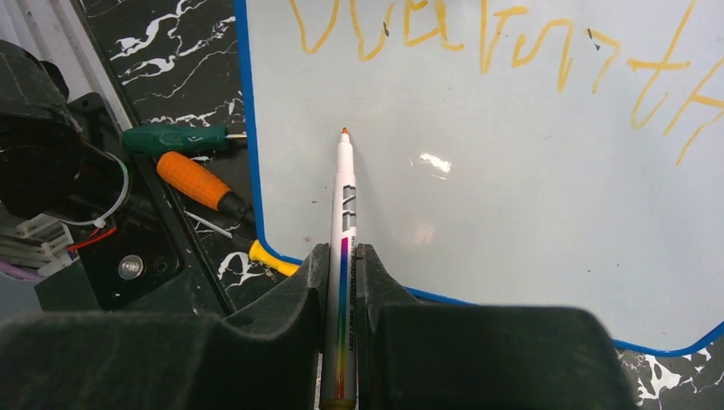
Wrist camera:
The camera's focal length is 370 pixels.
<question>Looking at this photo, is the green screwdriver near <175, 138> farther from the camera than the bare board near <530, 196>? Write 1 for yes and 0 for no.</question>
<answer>1</answer>
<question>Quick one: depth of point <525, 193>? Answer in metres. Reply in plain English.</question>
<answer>Point <525, 193> lies at roughly 0.192m from the camera.</answer>
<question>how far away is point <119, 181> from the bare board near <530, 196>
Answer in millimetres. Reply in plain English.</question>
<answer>Between the bare board near <530, 196> and point <119, 181>, the distance is 305mm.</answer>
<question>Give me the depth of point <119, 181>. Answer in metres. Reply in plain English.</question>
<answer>Looking through the camera, point <119, 181> is about 0.299m away.</answer>
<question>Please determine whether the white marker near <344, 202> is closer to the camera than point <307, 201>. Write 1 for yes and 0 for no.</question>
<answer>1</answer>
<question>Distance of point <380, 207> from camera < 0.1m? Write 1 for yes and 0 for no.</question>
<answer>0</answer>
